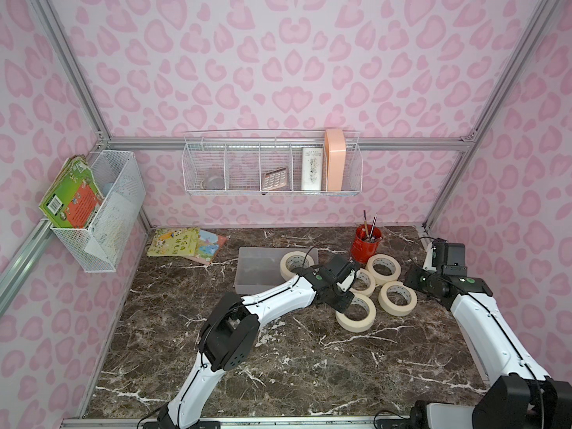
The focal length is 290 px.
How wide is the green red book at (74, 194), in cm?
14.0
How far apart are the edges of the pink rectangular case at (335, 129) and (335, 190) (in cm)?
18.1
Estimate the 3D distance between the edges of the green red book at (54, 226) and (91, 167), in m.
0.187
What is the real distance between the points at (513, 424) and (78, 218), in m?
0.960
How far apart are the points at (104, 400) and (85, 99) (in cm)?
85.0
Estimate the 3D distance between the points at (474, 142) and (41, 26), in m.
1.257
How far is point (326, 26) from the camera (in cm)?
75.6
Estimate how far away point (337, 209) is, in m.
1.214
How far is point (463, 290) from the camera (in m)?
0.565
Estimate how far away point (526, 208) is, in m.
0.808
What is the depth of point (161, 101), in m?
0.888
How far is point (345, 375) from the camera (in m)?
0.851
